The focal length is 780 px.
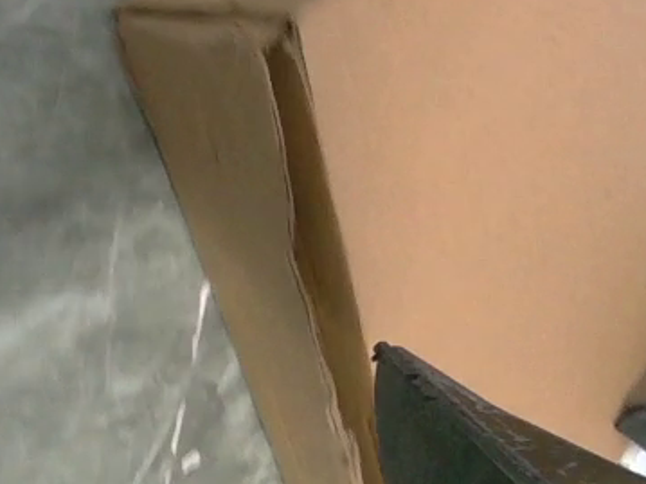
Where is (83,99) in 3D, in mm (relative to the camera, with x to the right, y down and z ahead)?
(-58, -34, 182)

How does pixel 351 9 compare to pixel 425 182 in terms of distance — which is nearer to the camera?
pixel 351 9

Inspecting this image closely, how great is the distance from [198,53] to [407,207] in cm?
6.1

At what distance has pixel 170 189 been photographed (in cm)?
21.0

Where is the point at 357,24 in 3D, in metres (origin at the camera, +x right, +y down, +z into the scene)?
(0.006, -0.043, 0.156)

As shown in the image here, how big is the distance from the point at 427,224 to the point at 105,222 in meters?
0.081

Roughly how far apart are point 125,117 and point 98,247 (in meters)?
0.034

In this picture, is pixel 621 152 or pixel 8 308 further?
pixel 621 152

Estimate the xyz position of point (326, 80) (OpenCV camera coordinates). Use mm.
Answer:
(0, -31, 154)

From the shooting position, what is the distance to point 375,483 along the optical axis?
214 mm

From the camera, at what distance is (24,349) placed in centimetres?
18.7

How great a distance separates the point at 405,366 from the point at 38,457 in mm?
118

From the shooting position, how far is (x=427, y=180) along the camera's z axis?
0.623 feet

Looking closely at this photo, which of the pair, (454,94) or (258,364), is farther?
(258,364)

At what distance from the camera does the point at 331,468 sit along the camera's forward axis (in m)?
0.232

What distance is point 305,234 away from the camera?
0.574 ft

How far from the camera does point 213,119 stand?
173 mm

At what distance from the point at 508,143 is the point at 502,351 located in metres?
0.067

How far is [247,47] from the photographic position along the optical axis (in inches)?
5.79

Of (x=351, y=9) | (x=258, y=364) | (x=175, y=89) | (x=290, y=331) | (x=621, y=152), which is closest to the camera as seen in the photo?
(x=351, y=9)

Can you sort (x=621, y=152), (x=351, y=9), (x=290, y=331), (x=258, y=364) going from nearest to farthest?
(x=351, y=9)
(x=290, y=331)
(x=258, y=364)
(x=621, y=152)

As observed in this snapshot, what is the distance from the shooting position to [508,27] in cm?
19.6

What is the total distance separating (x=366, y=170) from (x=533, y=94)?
0.066m
